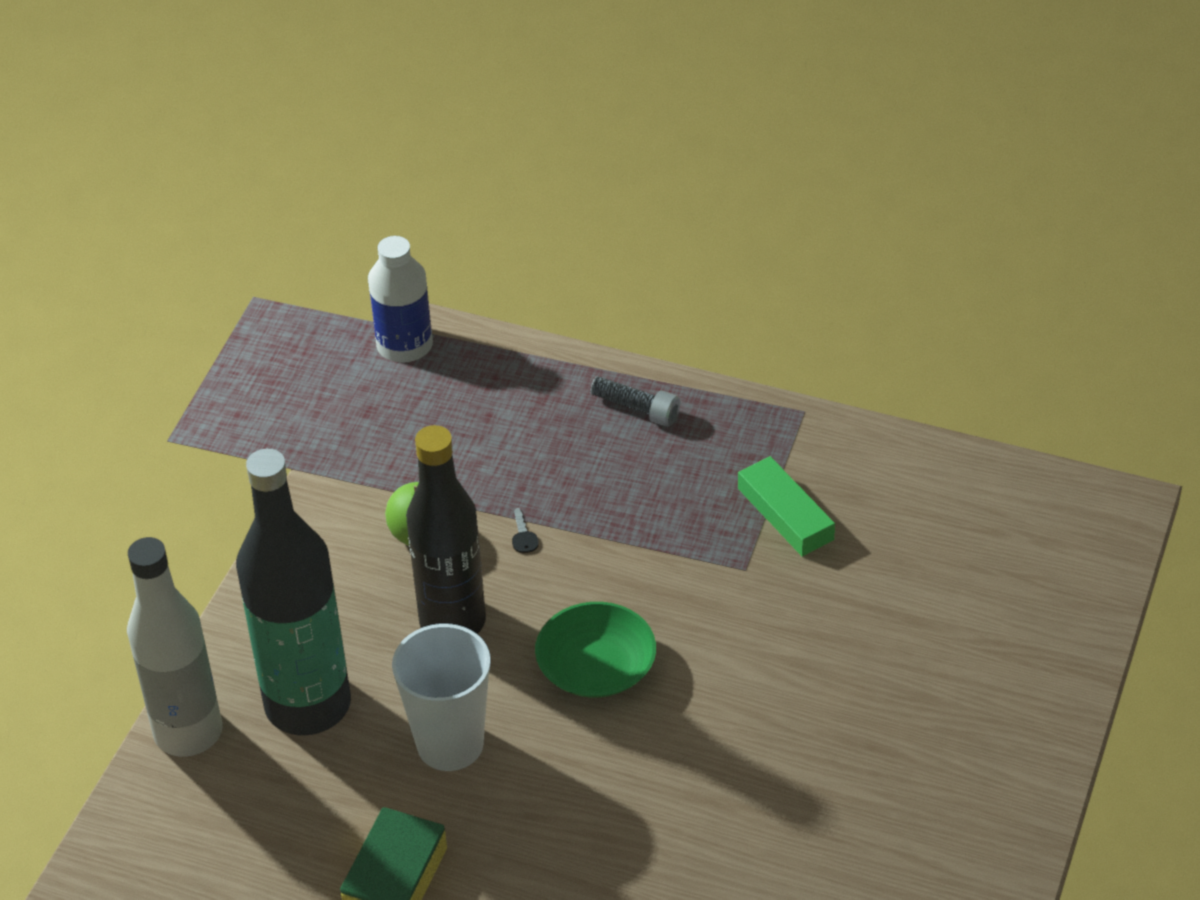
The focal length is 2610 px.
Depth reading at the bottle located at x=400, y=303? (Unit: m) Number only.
2.49
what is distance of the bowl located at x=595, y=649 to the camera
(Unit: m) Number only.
2.28
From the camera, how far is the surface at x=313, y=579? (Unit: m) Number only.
2.10
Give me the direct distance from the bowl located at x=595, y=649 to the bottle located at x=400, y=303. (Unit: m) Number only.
0.42
